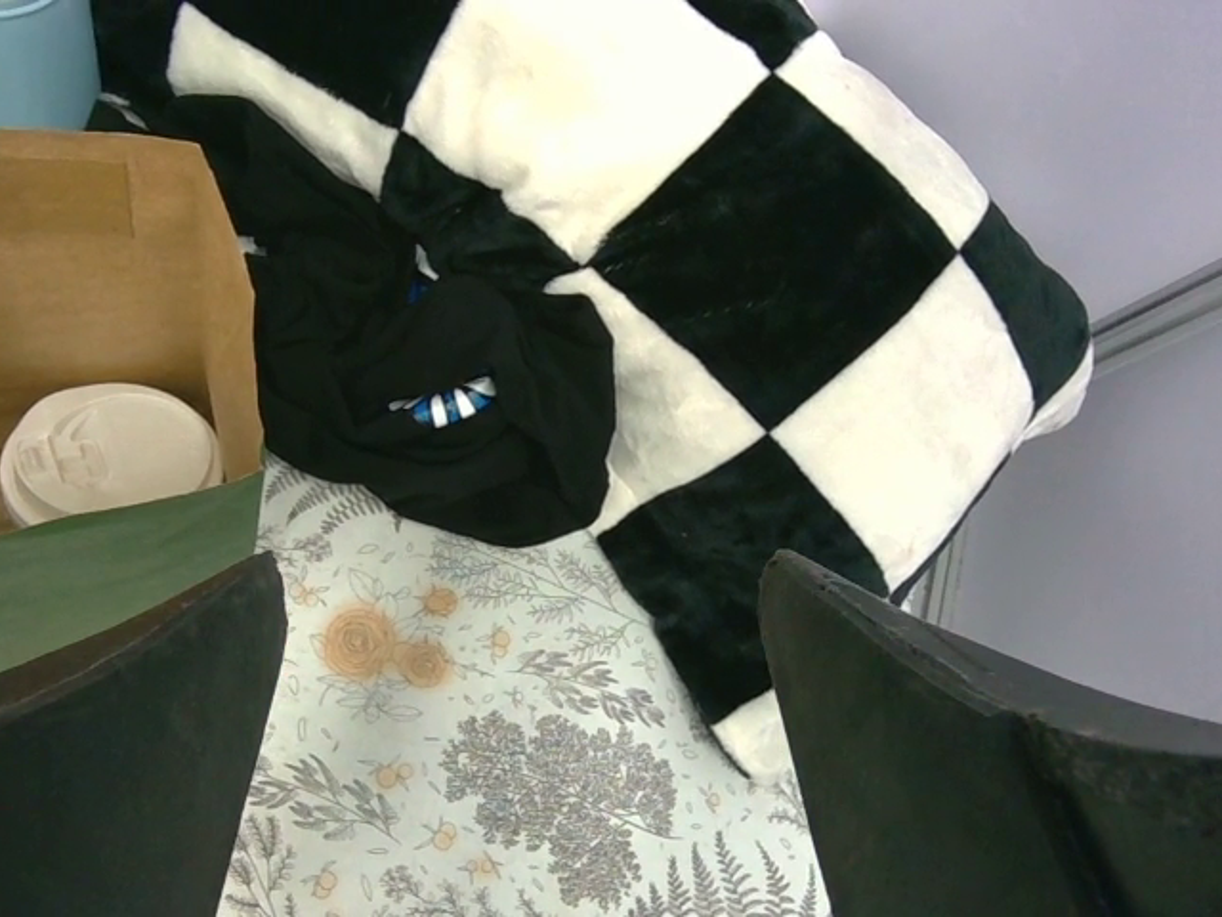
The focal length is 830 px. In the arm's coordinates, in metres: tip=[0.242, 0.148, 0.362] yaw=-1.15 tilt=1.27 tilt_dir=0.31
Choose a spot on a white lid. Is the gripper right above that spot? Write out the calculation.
White lid: at (109, 447)
Spot straight below the gripper: (315, 719)
Error right in the image ~ -0.109 m
Error up in the image ~ 0.100 m
Image right, in the arm's axes = (cos(yaw), sin(yaw)) = (cos(-1.15), sin(-1.15)) = (0.408, -0.913)
Image up, in the arm's axes = (-sin(yaw), cos(yaw)) = (0.913, 0.408)
Move = error right * image right + error up * image up = -0.109 * (0.408, -0.913) + 0.100 * (0.913, 0.408) = (0.047, 0.140) m
Target = tip + move = (0.242, 0.148) + (0.047, 0.140) = (0.289, 0.288) m
Length of the move = sqrt(0.047**2 + 0.140**2) = 0.148 m
Lined up (within 0.02 m)? 0.148 >= 0.02, so no
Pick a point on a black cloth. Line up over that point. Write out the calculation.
Black cloth: at (497, 476)
Spot straight below the gripper: (315, 719)
Error right in the image ~ 0.087 m
Error up in the image ~ 0.135 m
Image right, in the arm's axes = (cos(yaw), sin(yaw)) = (cos(-1.15), sin(-1.15)) = (0.408, -0.913)
Image up, in the arm's axes = (-sin(yaw), cos(yaw)) = (0.913, 0.408)
Move = error right * image right + error up * image up = 0.087 * (0.408, -0.913) + 0.135 * (0.913, 0.408) = (0.159, -0.024) m
Target = tip + move = (0.242, 0.148) + (0.159, -0.024) = (0.401, 0.124) m
Length of the move = sqrt(0.159**2 + (-0.024)**2) = 0.161 m
Lined up already (within 0.02 m)? 0.161 >= 0.02, so no
